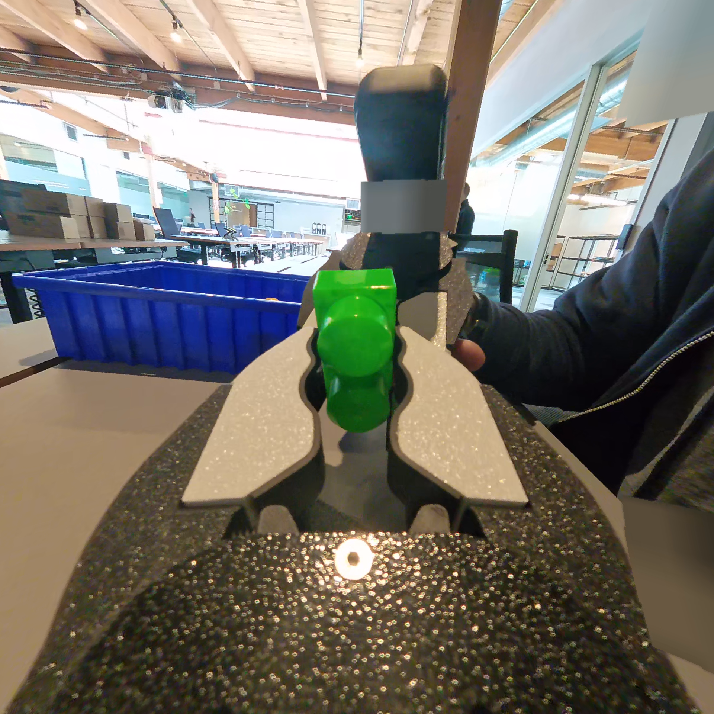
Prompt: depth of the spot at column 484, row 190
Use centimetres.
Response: 427.2 centimetres.

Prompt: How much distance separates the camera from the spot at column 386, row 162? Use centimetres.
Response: 16.2 centimetres.

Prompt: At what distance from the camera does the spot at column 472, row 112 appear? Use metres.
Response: 1.475 metres.

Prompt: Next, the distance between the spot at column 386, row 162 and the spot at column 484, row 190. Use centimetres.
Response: 502.5 centimetres.

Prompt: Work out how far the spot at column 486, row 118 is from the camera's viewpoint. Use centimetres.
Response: 400.0 centimetres.

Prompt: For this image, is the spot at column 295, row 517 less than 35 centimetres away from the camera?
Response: Yes.

